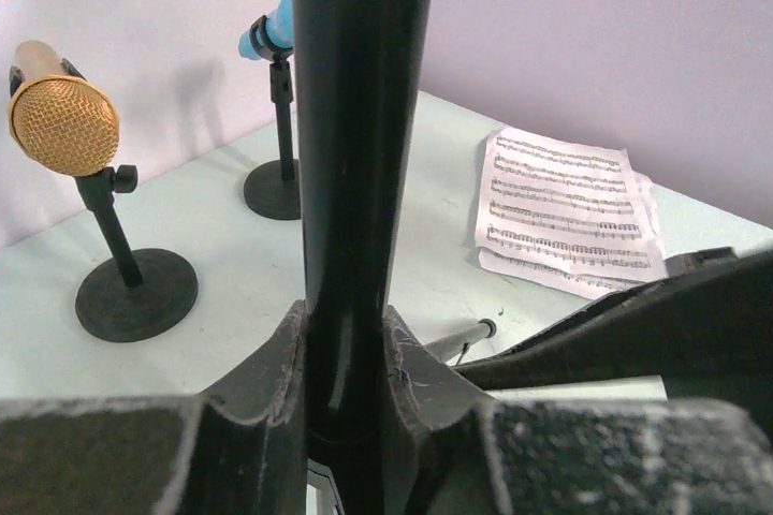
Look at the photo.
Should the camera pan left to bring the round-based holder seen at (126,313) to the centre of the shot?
yes
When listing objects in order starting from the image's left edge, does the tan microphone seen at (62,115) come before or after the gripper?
before
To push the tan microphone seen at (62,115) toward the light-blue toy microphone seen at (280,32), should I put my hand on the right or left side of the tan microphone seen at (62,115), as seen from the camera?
left
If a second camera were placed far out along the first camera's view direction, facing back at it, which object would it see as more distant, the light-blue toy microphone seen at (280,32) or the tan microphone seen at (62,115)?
the tan microphone
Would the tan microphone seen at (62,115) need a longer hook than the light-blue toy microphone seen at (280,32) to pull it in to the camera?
no
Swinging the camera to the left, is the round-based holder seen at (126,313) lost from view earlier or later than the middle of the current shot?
later
